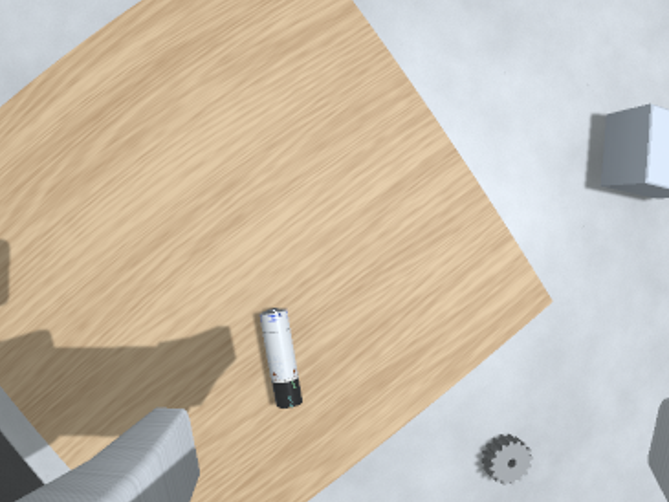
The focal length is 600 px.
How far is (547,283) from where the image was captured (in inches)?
13.38

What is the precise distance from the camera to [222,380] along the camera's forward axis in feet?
1.011

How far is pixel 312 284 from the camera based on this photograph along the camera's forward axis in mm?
315

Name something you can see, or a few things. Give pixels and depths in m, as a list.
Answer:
- gear (506, 458): 0.325 m
- battery (281, 358): 0.299 m
- block (655, 152): 0.299 m

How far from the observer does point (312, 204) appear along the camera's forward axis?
313 mm

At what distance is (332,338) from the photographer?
31.8cm

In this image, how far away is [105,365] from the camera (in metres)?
0.297

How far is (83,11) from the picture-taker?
28.7 centimetres
